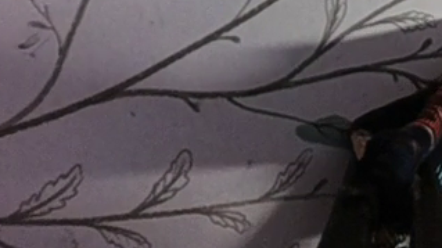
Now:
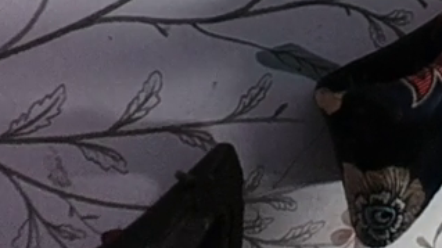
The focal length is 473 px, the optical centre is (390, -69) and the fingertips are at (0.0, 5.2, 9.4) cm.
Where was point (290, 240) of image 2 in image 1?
out of view
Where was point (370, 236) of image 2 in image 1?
out of view
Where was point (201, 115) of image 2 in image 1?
[235, 195]
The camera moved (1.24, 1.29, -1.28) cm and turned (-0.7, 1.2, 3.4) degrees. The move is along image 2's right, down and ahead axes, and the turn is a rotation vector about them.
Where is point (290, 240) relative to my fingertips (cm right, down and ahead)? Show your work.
In image 1: out of view, so can't triangulate
Estimated depth: about 9.9 cm
Right of the camera: about -2.5 cm
Down from the camera: about 7.8 cm
From the fingertips = (right, down, depth) - fingertips = (-2.5, 7.8, 9.9) - (0.0, 5.2, 9.4) = (-2.5, 2.6, 0.5) cm
Would closing now pinch that exact spot? no
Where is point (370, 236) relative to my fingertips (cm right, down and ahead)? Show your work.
In image 1: out of view, so can't triangulate
Estimated depth: about 8.2 cm
Right of the camera: about -0.4 cm
Down from the camera: about 6.2 cm
From the fingertips = (right, down, depth) - fingertips = (-0.4, 6.2, 8.2) - (0.0, 5.2, 9.4) = (-0.4, 1.0, -1.2) cm
Would closing now pinch that exact spot? yes
